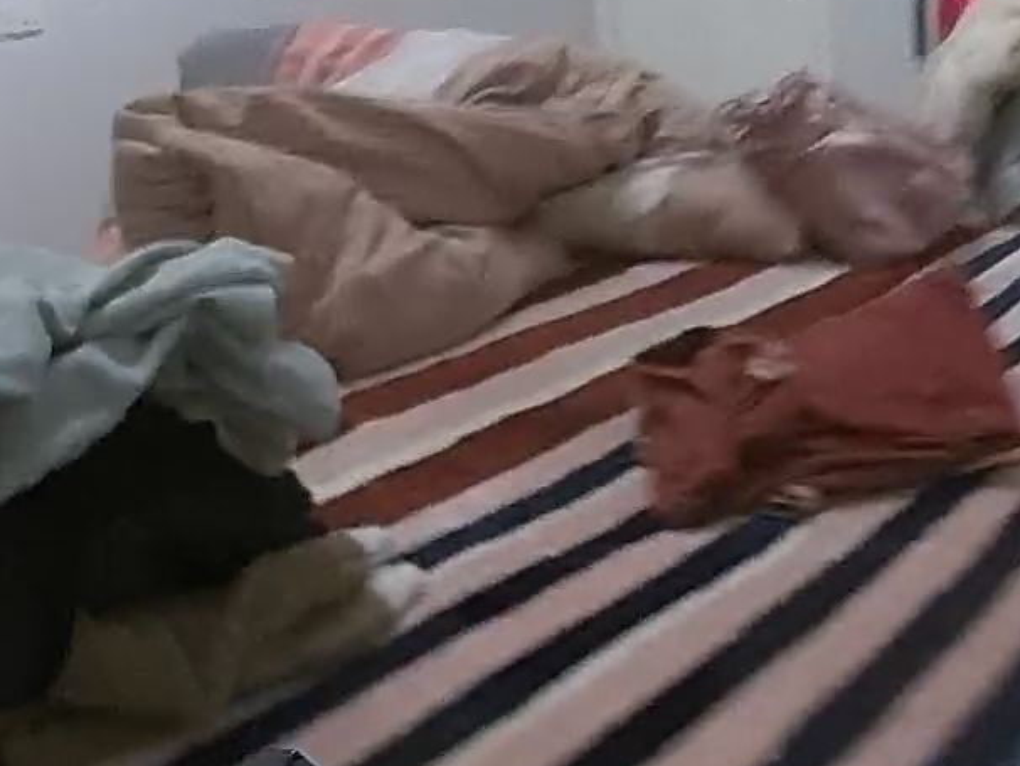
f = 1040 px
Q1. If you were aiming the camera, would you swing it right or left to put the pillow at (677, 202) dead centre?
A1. Right

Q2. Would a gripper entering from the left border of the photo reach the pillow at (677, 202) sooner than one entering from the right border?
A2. No

